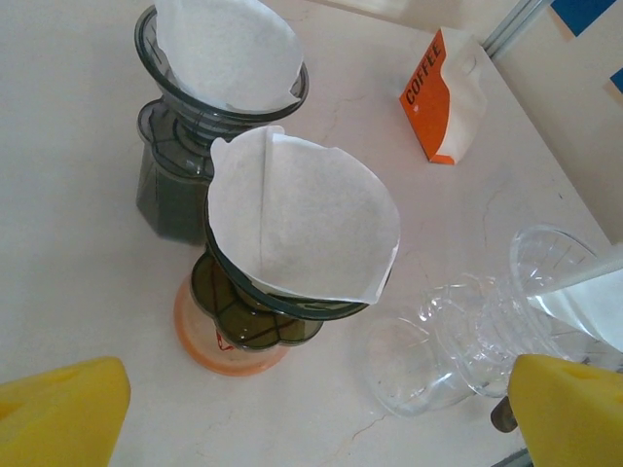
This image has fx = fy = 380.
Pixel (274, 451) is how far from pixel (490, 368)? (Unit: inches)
6.7 inches
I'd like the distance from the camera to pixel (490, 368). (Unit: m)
0.259 meters
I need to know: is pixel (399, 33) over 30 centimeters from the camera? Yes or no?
Yes
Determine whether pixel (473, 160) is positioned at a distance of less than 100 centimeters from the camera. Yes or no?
Yes
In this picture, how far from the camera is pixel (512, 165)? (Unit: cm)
64.8 centimeters
